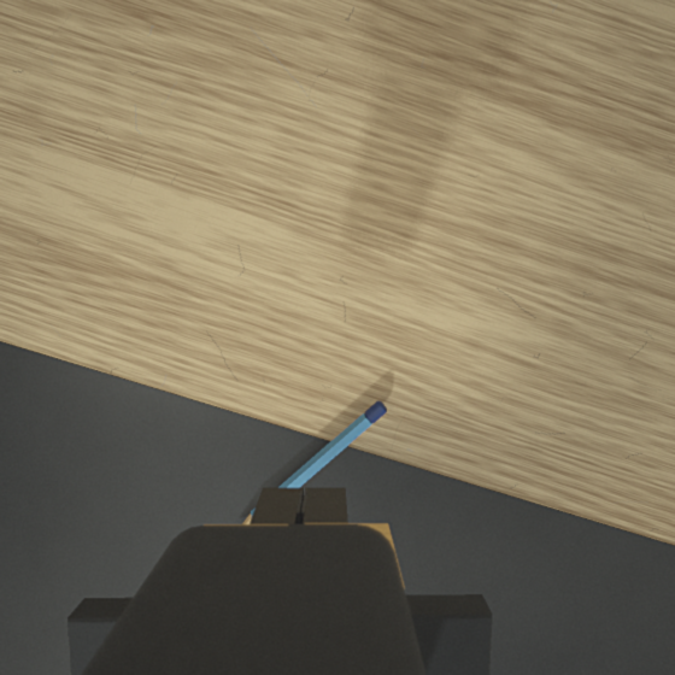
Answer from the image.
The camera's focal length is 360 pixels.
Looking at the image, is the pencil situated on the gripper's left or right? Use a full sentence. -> The pencil is positioned to the gripper's right.
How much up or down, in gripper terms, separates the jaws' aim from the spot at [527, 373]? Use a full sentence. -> Looking through the wrist camera, the vertical separation between the gripper's forward line and the spot at [527, 373] is 4 centimeters up.
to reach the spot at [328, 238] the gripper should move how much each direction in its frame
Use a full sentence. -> Getting the fingertips onto the spot at [328, 238] requires moving 1 centimeter right, 10 centimeters up and 4 centimeters forward.
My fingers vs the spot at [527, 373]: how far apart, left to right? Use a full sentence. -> The sideways correction needed to align the end effector with the spot at [527, 373] is 10 centimeters right.
